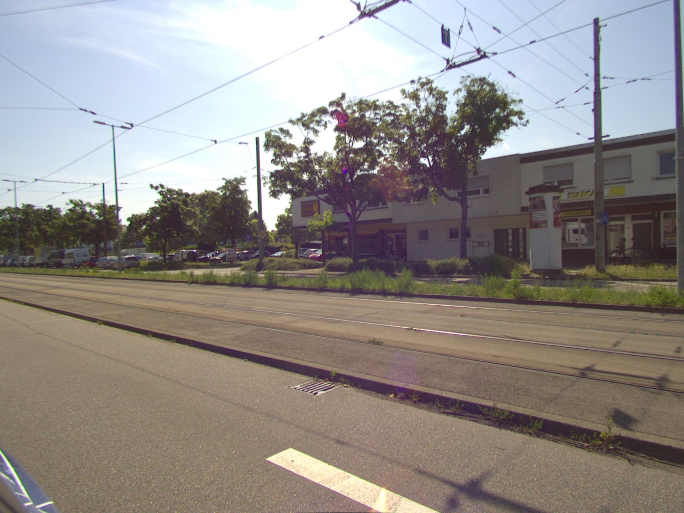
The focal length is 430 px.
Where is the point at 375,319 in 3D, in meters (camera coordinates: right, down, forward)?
(0.70, 1.28, 8.86)

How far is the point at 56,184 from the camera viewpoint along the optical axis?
2349 centimetres

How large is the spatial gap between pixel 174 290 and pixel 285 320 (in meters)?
11.1

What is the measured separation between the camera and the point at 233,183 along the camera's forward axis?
162ft

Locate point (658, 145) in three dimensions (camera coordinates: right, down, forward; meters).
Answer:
(16.77, -5.73, 22.28)

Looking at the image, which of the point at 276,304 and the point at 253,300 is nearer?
the point at 276,304

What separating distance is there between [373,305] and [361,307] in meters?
0.33

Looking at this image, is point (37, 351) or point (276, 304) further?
point (276, 304)

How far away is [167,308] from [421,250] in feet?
81.7

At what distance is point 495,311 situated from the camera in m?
9.53

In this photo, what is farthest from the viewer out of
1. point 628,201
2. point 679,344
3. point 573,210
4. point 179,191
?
point 179,191

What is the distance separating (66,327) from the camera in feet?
32.4

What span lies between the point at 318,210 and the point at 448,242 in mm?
12714

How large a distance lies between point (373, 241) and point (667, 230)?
81.2ft

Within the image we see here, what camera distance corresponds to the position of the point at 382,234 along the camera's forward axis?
37240 mm

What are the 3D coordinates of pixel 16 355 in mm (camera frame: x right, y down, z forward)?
(-5237, 1546, 6942)

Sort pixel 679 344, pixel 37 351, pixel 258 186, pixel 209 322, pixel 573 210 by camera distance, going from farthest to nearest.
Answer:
1. pixel 258 186
2. pixel 573 210
3. pixel 209 322
4. pixel 37 351
5. pixel 679 344

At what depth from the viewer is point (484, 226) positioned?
30788 millimetres

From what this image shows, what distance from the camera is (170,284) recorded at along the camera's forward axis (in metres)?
21.8

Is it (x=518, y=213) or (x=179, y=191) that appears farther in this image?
(x=179, y=191)

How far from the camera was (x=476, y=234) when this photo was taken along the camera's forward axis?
31238 millimetres

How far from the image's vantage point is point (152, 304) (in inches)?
535

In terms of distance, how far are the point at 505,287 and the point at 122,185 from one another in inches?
928
